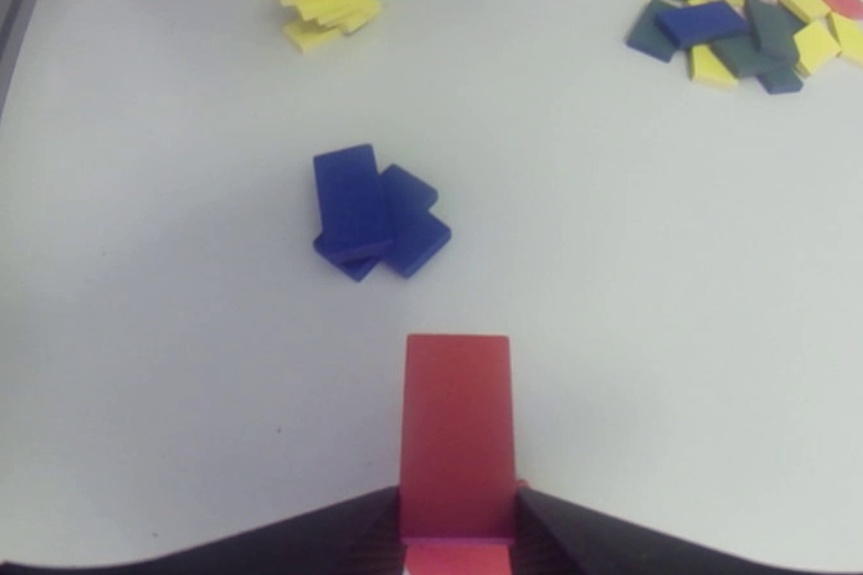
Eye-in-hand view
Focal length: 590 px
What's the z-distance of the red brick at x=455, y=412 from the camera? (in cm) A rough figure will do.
13
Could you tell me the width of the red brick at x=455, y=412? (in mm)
24
